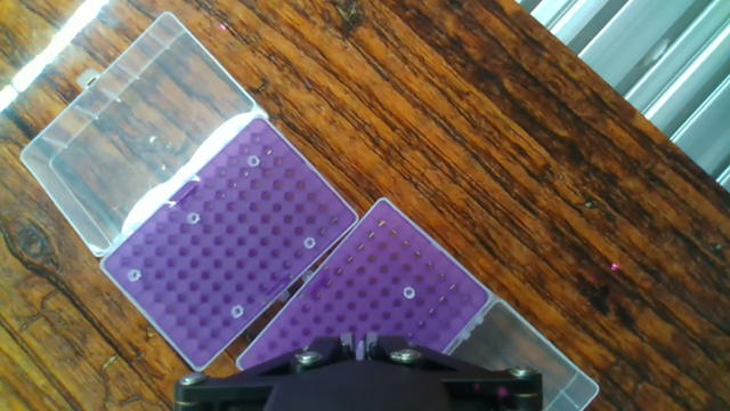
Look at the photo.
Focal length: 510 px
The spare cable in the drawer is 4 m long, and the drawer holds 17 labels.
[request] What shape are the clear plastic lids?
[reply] The clear plastic lids are rectangular.
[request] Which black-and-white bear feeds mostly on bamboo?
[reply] The giant panda
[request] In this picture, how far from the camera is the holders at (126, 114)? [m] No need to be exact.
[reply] It's 0.33 m away.
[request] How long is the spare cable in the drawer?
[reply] The spare cable is 4 m long.
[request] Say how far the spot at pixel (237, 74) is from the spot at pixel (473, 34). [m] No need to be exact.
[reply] 0.15 m
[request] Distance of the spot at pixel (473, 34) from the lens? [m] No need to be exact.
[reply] Around 0.33 m.
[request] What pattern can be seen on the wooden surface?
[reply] The wooden surface has streaky, dark wood grain running across it.
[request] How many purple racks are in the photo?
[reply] There are two purple racks.
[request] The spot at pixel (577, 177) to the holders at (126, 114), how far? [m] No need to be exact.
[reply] Around 0.29 m.
